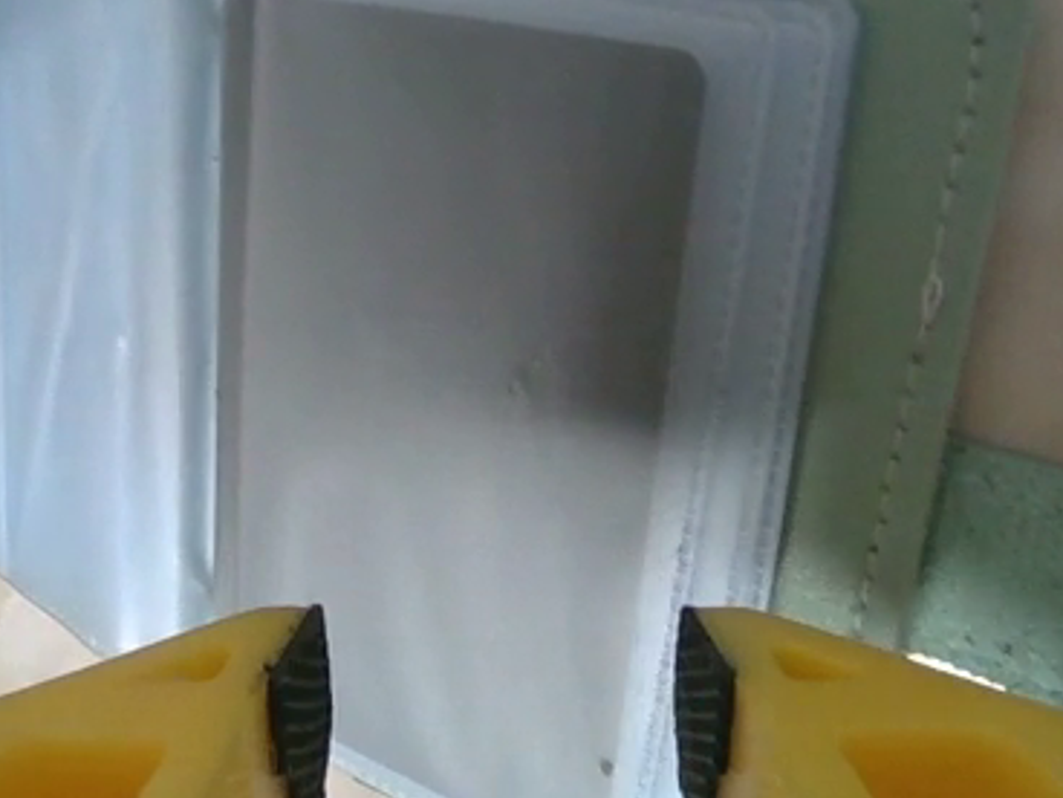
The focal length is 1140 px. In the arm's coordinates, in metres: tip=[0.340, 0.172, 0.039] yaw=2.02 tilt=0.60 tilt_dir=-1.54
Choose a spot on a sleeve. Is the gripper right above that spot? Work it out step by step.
Sleeve: pixel (440, 394)
Spot straight below the gripper: (614, 556)
Error right in the picture ≈ -0.019 m
Error up in the picture ≈ 0.013 m
Picture right, in the arm's axes = (cos(yaw), sin(yaw)) = (cos(2.02), sin(2.02)) = (-0.434, 0.901)
Picture up, in the arm's axes = (-sin(yaw), cos(yaw)) = (-0.901, -0.434)
Move = error right × picture right + error up × picture up = -0.019 × (-0.434, 0.901) + 0.013 × (-0.901, -0.434) = (-0.003, -0.023) m
Target = tip + move = (0.340, 0.172) + (-0.003, -0.023) = (0.337, 0.149) m
Distance to move = √((-0.003)² + (-0.023)²) = 0.023 m
Lined up (within 0.02 m)? 0.023 ≥ 0.02, so no
